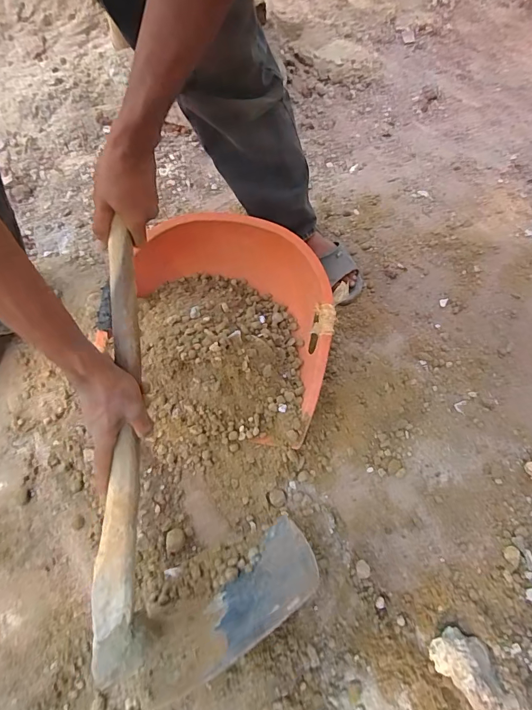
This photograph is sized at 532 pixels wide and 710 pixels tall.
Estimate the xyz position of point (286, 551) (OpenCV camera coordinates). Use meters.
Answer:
(0.030, 0.260, 0.569)

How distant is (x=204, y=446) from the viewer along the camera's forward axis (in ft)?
2.313

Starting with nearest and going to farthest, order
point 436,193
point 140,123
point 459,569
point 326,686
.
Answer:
point 140,123, point 326,686, point 459,569, point 436,193

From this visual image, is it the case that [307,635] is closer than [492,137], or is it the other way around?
[307,635]

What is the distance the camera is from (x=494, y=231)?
0.979 meters

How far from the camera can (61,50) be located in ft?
3.653

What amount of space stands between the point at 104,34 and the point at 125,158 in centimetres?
102.6

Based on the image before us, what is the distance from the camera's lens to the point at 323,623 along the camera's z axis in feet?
2.043

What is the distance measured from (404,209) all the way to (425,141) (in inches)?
13.08

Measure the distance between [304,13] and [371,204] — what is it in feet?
2.655

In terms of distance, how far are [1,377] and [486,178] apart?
1.282 m

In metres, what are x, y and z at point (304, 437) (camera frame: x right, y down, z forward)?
(0.067, 0.136, 0.697)

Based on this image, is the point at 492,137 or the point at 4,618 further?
the point at 492,137

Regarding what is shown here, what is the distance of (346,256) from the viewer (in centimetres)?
93.9

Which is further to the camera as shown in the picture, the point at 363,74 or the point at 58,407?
the point at 363,74

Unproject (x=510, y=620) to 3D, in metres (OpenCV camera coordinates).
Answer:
(0.384, 0.410, 0.653)

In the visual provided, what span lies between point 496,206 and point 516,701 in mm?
1009

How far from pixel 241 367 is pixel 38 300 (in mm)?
343

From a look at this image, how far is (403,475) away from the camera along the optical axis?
0.744 m

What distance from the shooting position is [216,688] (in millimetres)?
560

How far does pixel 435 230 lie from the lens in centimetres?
96.8

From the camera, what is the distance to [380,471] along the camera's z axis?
0.739m

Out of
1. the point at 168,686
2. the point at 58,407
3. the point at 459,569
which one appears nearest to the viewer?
the point at 168,686
